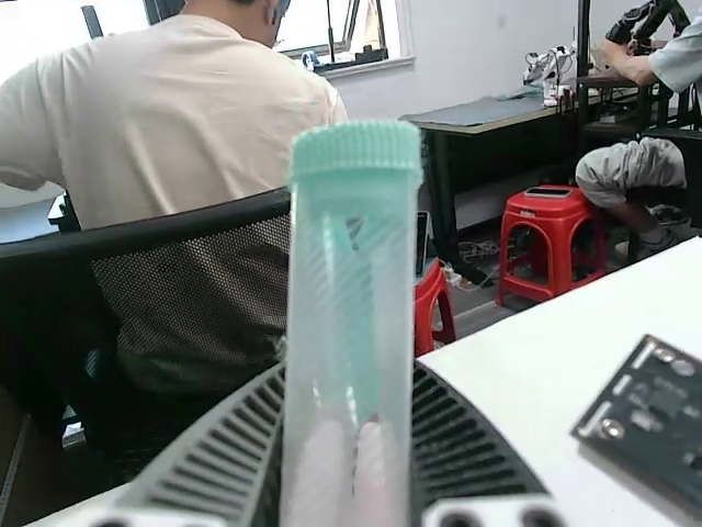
Of the two, the spot at pixel column 227, row 141 and the spot at pixel column 551, row 448, the one nearest the camera is the spot at pixel column 551, row 448.
The nearer to the camera, of the spot at pixel column 669, row 346 and the spot at pixel column 242, row 107, is the spot at pixel column 669, row 346.
In this photo, of the spot at pixel column 129, row 193 and the spot at pixel column 672, row 343, the more distant one is the spot at pixel column 129, row 193.
Along the camera's viewing axis, the spot at pixel column 621, row 351 is 409 mm out.
The segment joining the spot at pixel column 242, row 107 and the spot at pixel column 129, row 193 has a length of 180 mm.
